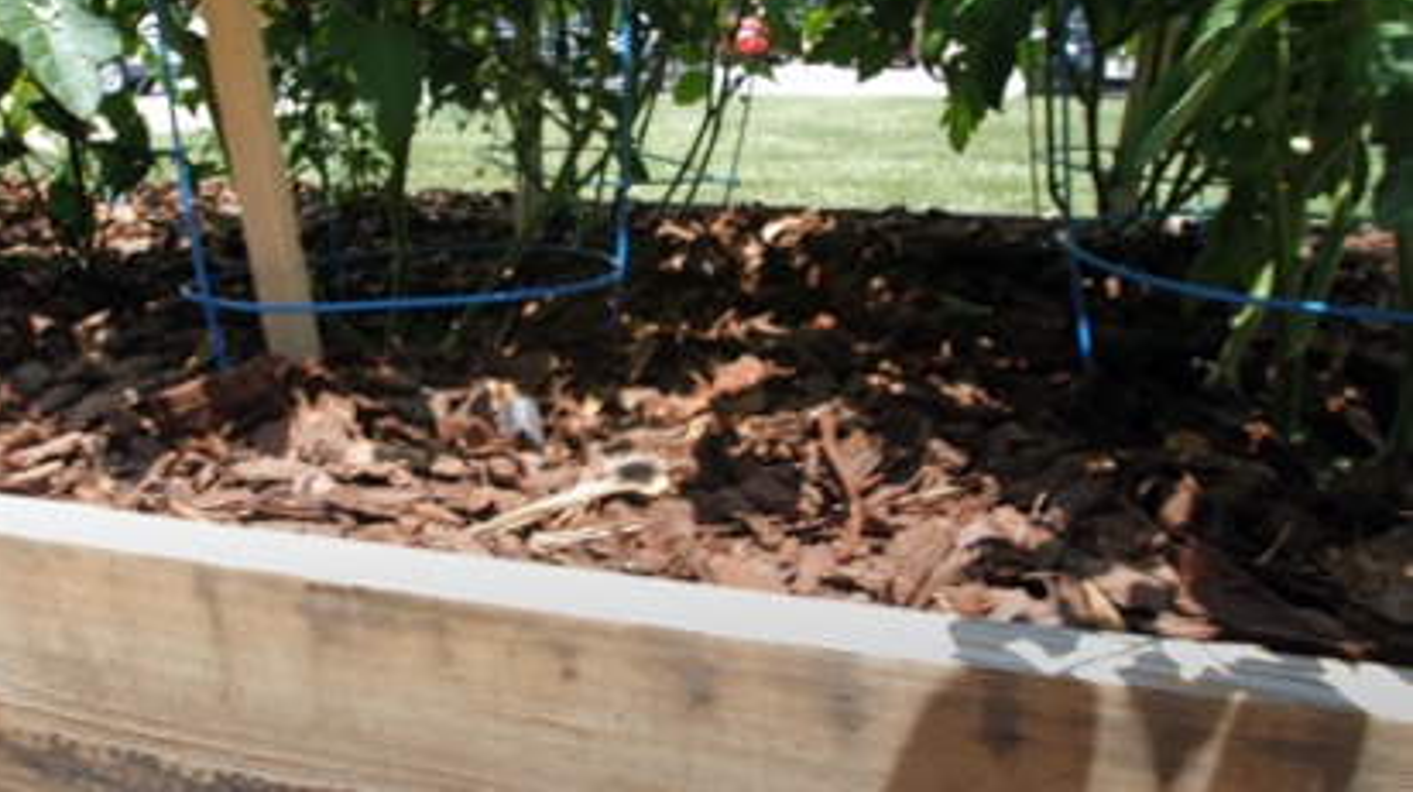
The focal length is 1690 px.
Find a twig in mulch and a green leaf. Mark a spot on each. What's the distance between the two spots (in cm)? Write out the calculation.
Twig in mulch: pixel (584, 495), depth ≈ 100.0 cm
Green leaf: pixel (53, 39), depth ≈ 97.6 cm
Gap in the image plane ≈ 40.6 cm
Depth gap = 100.0 - 97.6 = 2.4 cm
Straight-line distance = √(gap in the image plane² + depth gap²) = √(40.6² + 2.4²) = 40.7 cm
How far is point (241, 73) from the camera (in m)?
1.110
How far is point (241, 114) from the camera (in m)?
1.124
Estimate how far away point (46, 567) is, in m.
0.903
